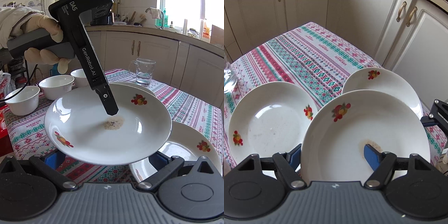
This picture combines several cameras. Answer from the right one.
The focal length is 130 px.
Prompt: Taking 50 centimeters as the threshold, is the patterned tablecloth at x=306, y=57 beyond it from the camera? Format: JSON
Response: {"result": false}

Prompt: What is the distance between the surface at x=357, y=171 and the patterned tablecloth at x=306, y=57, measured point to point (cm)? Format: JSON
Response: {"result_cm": 29.0}

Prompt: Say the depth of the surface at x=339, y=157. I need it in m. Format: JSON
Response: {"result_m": 0.146}

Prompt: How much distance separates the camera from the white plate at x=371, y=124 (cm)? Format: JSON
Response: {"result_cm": 16.3}

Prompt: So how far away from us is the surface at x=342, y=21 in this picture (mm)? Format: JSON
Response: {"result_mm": 831}

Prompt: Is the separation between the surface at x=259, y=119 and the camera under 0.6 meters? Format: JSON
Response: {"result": true}

